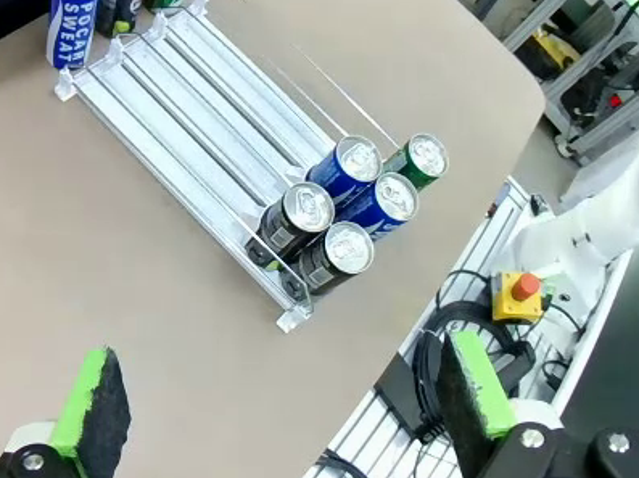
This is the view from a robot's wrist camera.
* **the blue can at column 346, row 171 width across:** 7 centimeters
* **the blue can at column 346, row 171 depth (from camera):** 55 centimeters
